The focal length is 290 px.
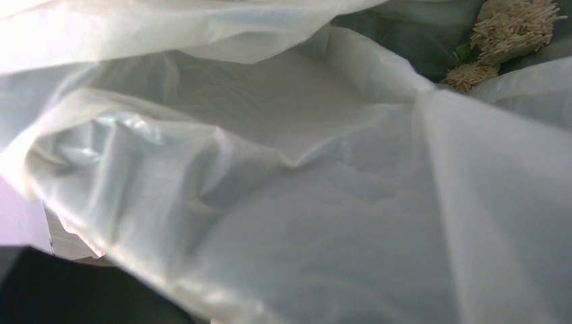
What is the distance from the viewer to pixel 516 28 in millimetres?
181

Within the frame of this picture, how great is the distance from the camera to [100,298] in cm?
4.9

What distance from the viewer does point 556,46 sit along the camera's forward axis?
188 mm

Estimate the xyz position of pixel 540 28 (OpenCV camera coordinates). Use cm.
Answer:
(16.1, -8.6, 18.0)

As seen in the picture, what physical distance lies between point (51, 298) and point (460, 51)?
25.7 centimetres

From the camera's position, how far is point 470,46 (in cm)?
20.5

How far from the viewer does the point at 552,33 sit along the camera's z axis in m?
0.18

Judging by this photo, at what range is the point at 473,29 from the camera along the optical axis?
19.7 centimetres

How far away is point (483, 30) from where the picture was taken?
19.0cm

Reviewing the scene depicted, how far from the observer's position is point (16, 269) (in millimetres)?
34

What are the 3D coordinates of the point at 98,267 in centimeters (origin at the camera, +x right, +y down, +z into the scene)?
(-2.8, 1.6, 4.5)

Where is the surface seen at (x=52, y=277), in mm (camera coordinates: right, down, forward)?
(-31, 15, 39)

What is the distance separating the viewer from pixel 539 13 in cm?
18.1
